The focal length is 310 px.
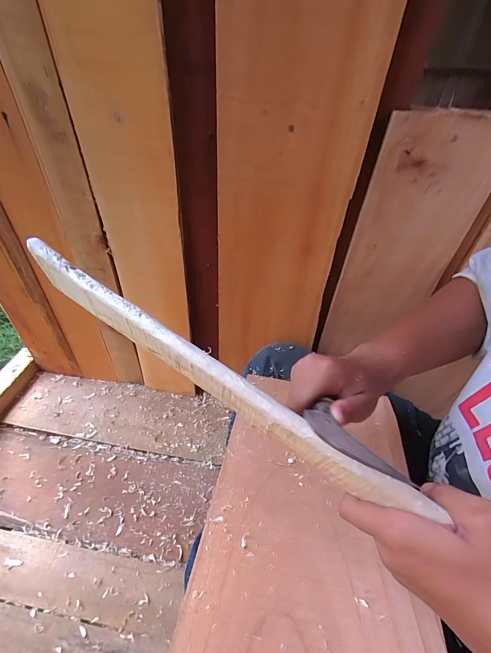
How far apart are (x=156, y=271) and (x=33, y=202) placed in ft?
0.617

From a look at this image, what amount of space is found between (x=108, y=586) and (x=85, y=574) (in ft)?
0.137

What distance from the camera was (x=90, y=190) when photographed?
1.495 feet

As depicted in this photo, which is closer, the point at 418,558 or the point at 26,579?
the point at 418,558

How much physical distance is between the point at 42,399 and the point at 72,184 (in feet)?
1.457

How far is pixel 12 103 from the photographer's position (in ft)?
1.353

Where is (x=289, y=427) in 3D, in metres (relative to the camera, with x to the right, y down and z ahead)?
(0.029, 0.074, 0.202)

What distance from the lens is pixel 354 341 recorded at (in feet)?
1.706

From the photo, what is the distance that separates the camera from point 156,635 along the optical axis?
330 millimetres

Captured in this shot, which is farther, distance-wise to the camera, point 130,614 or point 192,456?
point 192,456

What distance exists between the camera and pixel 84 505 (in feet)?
1.514

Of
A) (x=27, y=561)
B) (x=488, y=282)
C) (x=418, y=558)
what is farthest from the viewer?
(x=27, y=561)

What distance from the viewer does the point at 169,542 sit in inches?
16.67

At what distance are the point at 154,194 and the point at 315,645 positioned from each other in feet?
1.672

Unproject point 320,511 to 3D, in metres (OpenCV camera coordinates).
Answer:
(0.074, 0.190, 0.276)

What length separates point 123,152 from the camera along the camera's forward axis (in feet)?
1.388

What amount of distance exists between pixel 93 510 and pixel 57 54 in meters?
0.593

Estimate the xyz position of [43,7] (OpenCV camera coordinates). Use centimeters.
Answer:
(-19.6, -28.9, 36.5)

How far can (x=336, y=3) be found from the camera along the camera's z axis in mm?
347

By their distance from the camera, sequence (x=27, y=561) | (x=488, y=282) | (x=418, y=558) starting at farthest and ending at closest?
1. (x=27, y=561)
2. (x=488, y=282)
3. (x=418, y=558)

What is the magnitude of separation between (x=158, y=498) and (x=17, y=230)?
1.584ft

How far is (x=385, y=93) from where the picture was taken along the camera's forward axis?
376 mm

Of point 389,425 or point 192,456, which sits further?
point 192,456
